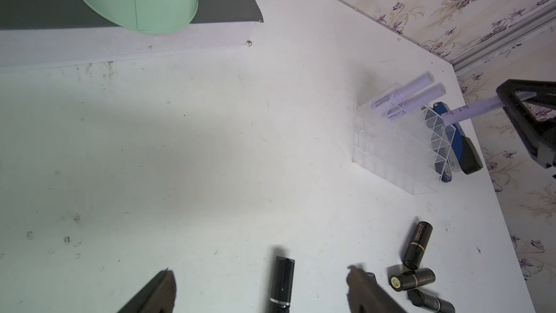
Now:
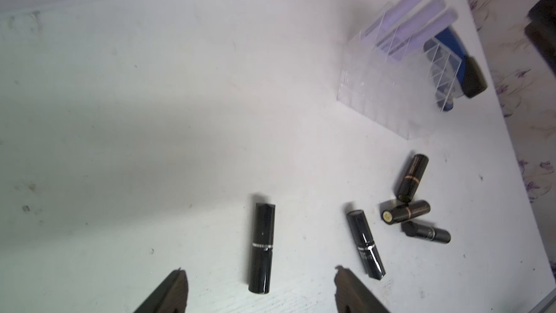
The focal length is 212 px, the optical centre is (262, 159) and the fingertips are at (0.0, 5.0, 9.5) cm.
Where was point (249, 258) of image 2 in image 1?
out of view
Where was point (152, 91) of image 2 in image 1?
[195, 138]
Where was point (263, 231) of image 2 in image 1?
[283, 287]
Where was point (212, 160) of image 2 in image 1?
[240, 209]
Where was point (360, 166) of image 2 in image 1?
[370, 228]
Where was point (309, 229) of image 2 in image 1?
[322, 288]
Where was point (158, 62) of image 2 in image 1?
[204, 113]
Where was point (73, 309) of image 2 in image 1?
out of view
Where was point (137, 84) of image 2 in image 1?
[183, 130]
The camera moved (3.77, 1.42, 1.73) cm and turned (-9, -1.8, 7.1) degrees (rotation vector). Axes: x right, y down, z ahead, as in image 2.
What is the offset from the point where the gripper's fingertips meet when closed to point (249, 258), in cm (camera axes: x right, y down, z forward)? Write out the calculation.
In image 1: out of view, so can't triangulate
Depth by eye ≈ 21.1 cm
Right of the camera ≈ -1.4 cm
Down from the camera ≈ 9.2 cm
Offset = (right, down, depth) - fingertips = (-1.4, 9.2, 21.1) - (0.0, 5.0, 9.5) = (-1.4, 4.2, 11.6) cm
Between the fingers? no
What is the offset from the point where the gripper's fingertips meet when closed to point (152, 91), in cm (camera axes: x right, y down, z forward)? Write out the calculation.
In image 1: (195, 138)
Lens distortion: small
With the camera's turn undone = (195, 138) rotated by (9, 1.8, -7.1) degrees = (196, 112)
Parallax in x = 196 - 152 = 44 px
Pixels from centre = 196 - 262 = -66 px
Depth = (focal length × move right - pixels from centre × move ahead) / parallax = (212 × 3.77 - (-66) × 1.73) / 44 = (799.24 - (-114.18)) / 44 = 913.42 / 44 = 20.8 cm
Right of the camera ≈ -10.8 cm
Down from the camera ≈ -6.3 cm
Offset = (right, down, depth) - fingertips = (-10.8, -6.3, 20.8) - (0.0, 5.0, 9.5) = (-10.8, -11.3, 11.3) cm
Between the fingers? no
